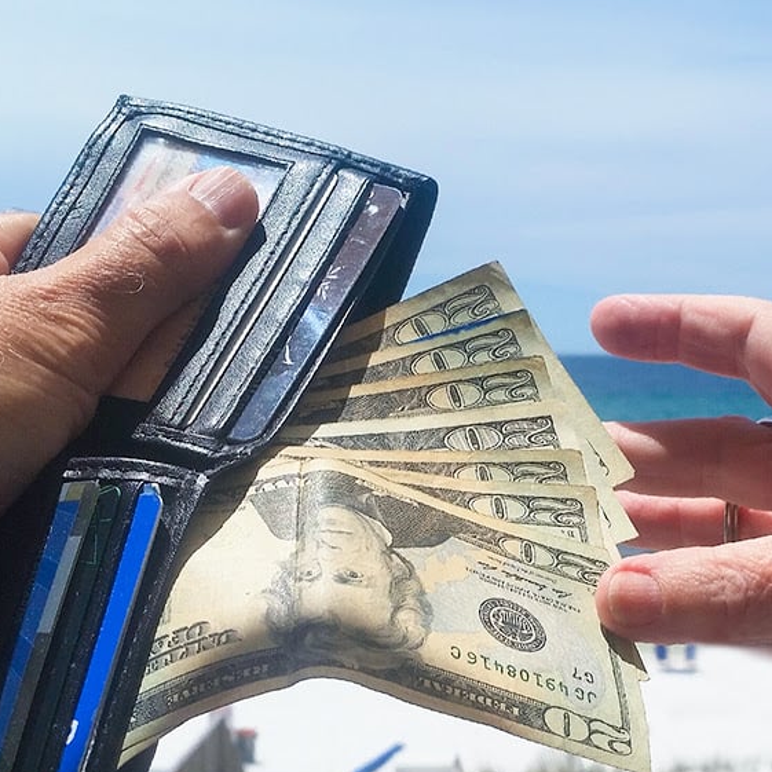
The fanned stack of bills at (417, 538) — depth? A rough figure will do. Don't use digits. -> three hundred forty-six millimetres
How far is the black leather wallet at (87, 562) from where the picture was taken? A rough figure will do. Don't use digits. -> three hundred twenty-seven millimetres
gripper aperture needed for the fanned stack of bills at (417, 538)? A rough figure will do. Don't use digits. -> one hundred nineteen millimetres
